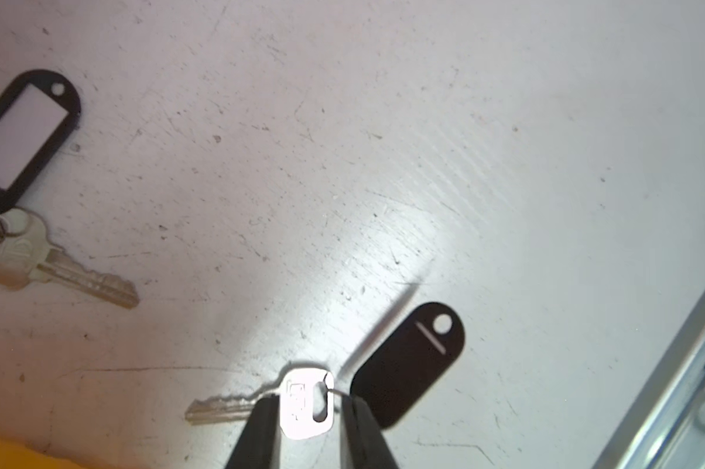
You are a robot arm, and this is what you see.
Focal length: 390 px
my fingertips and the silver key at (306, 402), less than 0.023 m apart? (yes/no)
no
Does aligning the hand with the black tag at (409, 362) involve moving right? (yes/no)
yes
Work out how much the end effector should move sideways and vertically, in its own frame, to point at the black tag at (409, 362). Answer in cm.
4.0 cm right / 3.3 cm down
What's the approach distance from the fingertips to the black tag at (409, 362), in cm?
4.7 cm
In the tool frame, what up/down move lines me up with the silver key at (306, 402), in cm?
4.0 cm down
